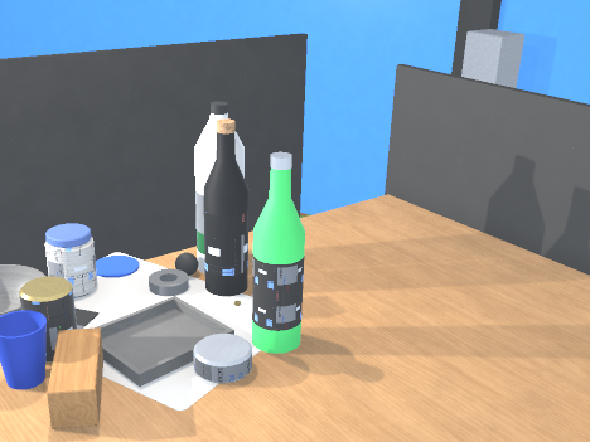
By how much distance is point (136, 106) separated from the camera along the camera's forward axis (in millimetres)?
1642

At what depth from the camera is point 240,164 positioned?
124.9cm

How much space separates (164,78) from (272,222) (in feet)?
2.58

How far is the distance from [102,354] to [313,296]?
1.272ft

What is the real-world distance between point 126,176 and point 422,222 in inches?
27.38

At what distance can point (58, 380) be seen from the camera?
89.5 cm

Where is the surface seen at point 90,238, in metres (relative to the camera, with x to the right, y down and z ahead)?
(-0.348, 0.030, 1.203)

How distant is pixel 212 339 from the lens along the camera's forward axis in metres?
1.04

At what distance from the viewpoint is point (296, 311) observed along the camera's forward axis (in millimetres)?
1064

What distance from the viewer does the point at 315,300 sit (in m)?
1.24

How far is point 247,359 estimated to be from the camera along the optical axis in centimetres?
100.5

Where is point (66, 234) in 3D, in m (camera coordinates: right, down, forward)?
(-0.383, 0.023, 1.186)

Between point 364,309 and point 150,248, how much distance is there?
0.76 metres

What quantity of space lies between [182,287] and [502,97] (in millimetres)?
736

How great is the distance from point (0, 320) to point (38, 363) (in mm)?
80

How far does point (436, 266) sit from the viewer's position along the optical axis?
138.2 cm

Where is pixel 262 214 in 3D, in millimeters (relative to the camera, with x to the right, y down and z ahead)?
(-46, -9, 1021)

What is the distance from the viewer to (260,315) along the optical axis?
106.0cm
